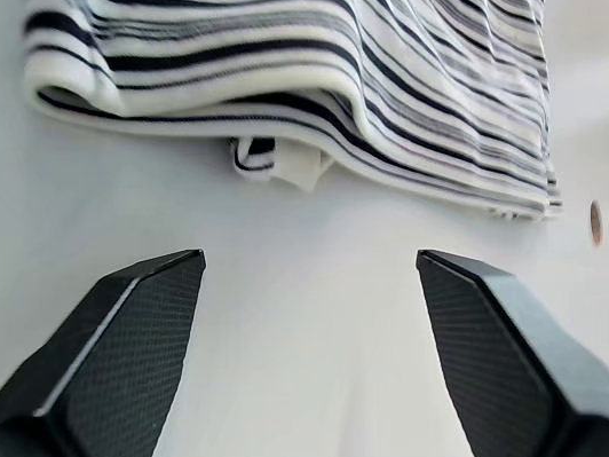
Q1. In terms of distance to the camera, which is greater: the surface at 515,292 or the surface at 397,102? Tell me briefly.
A1. the surface at 397,102

Q2. How far into the scene is the surface at 9,165, counting from the camera (mm)? Tell me briefly.
A2. 89mm, roughly.

Q3. Pick the nearer of the surface at 99,212 and the surface at 425,124. Answer in a sentence.
A3. The surface at 99,212 is closest.

Q4. Now find how far the surface at 473,190 is from the surface at 9,165. Measure in mm. Answer in a sentence.
A4. It's about 189mm.

Q5. distance from camera to the surface at 473,190 (mm)? Tell me briefly.
A5. 183mm or so.

Q6. What is the distance between the camera and the surface at 161,414 (mm)? Tell me briefly.
A6. Roughly 77mm from the viewpoint.

Q7. How far would I have to move to get from the surface at 515,292 to the surface at 425,124 in a straight line (mm)? Tell me briefly.
A7. Roughly 106mm.

